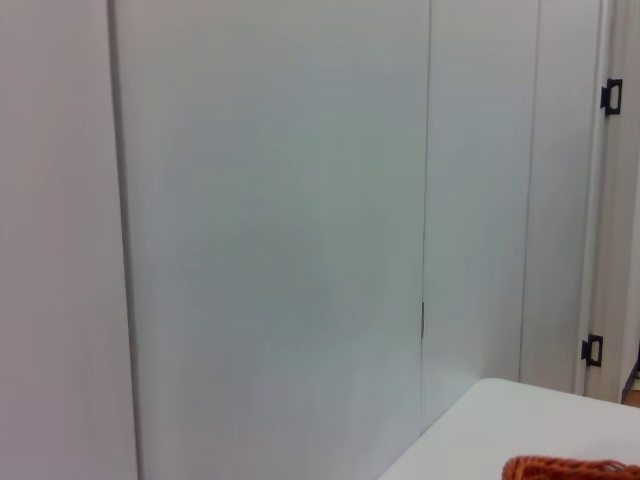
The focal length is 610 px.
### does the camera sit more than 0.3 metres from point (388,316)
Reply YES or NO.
YES

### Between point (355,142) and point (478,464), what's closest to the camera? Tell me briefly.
Depth-wise, of point (355,142) and point (478,464), the nearer is point (355,142).

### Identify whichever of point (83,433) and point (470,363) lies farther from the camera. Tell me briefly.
Of point (83,433) and point (470,363), the camera is farther from point (470,363).

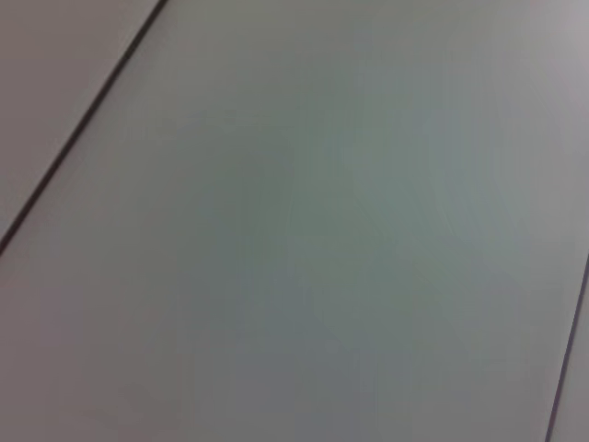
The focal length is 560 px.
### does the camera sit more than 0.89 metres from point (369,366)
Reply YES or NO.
NO

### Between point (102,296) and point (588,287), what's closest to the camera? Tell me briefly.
Depth-wise, of point (102,296) and point (588,287), the nearer is point (102,296).

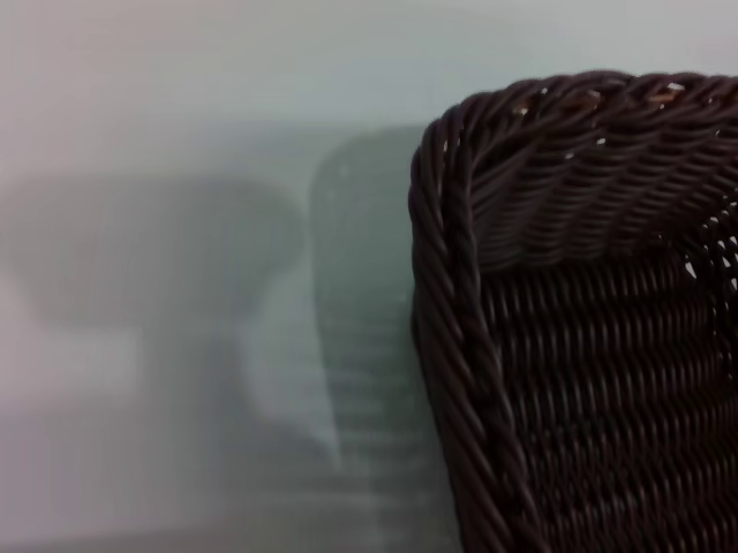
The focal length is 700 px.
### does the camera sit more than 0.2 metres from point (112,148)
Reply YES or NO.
YES

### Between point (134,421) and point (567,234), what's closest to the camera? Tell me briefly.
Depth-wise, of point (134,421) and point (567,234), the nearer is point (134,421).

